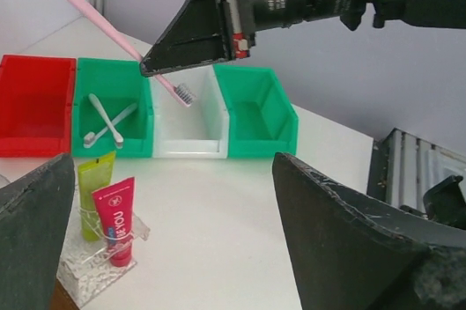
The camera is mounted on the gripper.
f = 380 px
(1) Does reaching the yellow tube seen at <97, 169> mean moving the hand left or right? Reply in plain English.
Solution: In this image, the yellow tube seen at <97, 169> sits on the gripper's left.
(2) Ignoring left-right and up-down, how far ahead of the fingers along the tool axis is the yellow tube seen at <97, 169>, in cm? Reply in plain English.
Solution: The yellow tube seen at <97, 169> lies ahead of the gripper tips, along the gripper axis, by 13.5 cm.
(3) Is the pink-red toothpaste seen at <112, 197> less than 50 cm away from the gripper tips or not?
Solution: yes
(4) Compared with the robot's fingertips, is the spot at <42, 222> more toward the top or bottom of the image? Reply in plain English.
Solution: The spot at <42, 222> is nearer the bottom of the image than the robot's fingertips.
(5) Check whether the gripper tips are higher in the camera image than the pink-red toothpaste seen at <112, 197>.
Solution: Yes.
